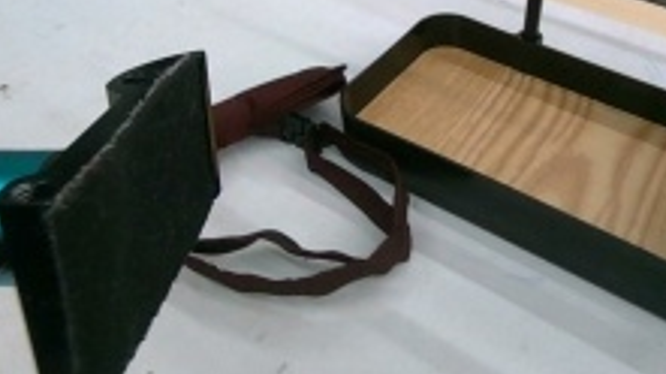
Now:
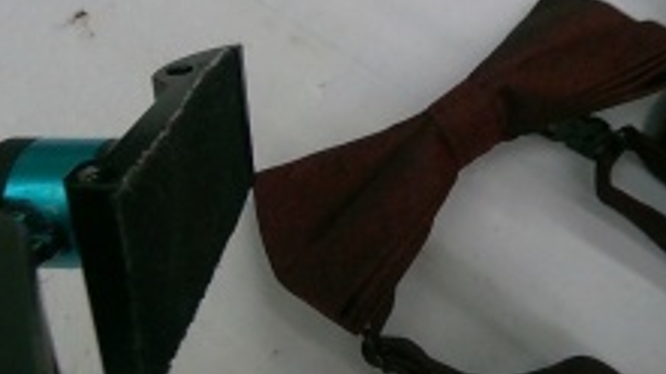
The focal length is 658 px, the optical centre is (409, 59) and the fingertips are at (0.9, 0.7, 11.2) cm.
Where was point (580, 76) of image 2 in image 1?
[289, 88]
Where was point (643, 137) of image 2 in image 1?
[336, 131]
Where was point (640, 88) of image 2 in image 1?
[322, 93]
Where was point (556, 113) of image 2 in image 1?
[275, 110]
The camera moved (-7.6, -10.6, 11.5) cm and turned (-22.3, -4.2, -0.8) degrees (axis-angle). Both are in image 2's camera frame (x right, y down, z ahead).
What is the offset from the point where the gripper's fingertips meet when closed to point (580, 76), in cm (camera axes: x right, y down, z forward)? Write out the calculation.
Same point in image 1: (289, 88)
Lens distortion: small
Without the rotation = (289, 88) rotated by (22.3, 4.2, 0.8) degrees = (335, -178)
Disparity in y = -178 - 76 = -254 px
Pixels from centre = -178 - 59 = -237 px
Depth = (focal length · move down - pixels from centre · move ahead) / disparity = (658 · (-10.6) - (-237) · 11.5) / (-254) = (-6974.8 - (-2725.5)) / (-254) = -4249.3 / (-254) = 16.7 cm
Right of the camera = (x - centre x) · depth / focal length = (580 - 409) · 16.7 / 658 = 4.3 cm
Down from the camera = (y - centre y) · depth / focal length = (76 - 59) · 16.7 / 658 = 0.4 cm
Offset = (right, down, depth) - fingertips = (4.3, 0.4, 16.7) - (0.9, 0.7, 11.2) = (3.4, -0.3, 5.5) cm
Would closing now pinch that exact spot? no
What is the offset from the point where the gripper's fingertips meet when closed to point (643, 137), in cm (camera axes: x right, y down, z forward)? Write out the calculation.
Same point in image 1: (336, 131)
Lens distortion: small
Without the rotation = (336, 131) rotated by (22.3, 4.2, 0.8) degrees = (384, -131)
Disparity in y = -131 - 137 = -268 px
Pixels from centre = -131 - 59 = -190 px
Depth = (focal length · move down - pixels from centre · move ahead) / disparity = (658 · (-10.6) - (-190) · 11.5) / (-268) = (-6974.8 - (-2185)) / (-268) = -4789.8 / (-268) = 17.9 cm
Right of the camera = (x - centre x) · depth / focal length = (643 - 409) · 17.9 / 658 = 6.4 cm
Down from the camera = (y - centre y) · depth / focal length = (137 - 59) · 17.9 / 658 = 2.1 cm
Offset = (right, down, depth) - fingertips = (6.4, 2.1, 17.9) - (0.9, 0.7, 11.2) = (5.5, 1.4, 6.7) cm
Would closing now pinch that exact spot? no
